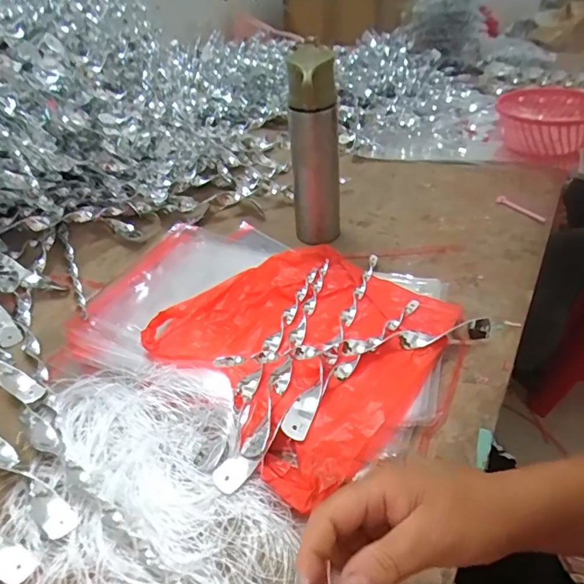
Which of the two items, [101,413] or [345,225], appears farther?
[345,225]

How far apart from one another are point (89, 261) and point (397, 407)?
52.4 centimetres

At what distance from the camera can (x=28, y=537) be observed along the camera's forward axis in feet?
1.24

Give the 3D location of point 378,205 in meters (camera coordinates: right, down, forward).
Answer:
(0.145, -0.145, 0.765)

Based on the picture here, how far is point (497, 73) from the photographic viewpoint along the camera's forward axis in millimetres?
1177

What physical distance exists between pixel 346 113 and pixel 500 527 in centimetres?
91.4

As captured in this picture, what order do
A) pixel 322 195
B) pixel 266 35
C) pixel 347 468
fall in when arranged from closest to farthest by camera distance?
pixel 347 468 < pixel 322 195 < pixel 266 35

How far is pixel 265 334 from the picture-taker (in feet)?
1.74

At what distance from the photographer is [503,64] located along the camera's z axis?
3.941 ft

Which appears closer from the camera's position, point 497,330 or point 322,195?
point 497,330

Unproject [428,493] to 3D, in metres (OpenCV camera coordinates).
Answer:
(0.077, 0.114, 0.258)

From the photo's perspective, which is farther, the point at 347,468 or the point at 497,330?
the point at 497,330

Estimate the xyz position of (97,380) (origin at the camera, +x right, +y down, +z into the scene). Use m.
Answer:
(-0.214, 0.098, 0.504)

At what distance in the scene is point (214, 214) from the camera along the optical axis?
799mm

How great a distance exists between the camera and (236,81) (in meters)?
1.22

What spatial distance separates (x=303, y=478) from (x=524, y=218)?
1.743 ft

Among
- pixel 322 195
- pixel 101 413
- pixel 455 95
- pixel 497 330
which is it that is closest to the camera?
pixel 101 413

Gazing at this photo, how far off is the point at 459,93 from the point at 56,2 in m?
0.84

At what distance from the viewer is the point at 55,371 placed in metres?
0.53

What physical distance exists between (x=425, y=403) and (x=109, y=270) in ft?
1.57

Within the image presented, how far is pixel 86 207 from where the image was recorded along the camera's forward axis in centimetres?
82.1

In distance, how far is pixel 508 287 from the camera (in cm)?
56.7

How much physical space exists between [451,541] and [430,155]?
2.651 ft
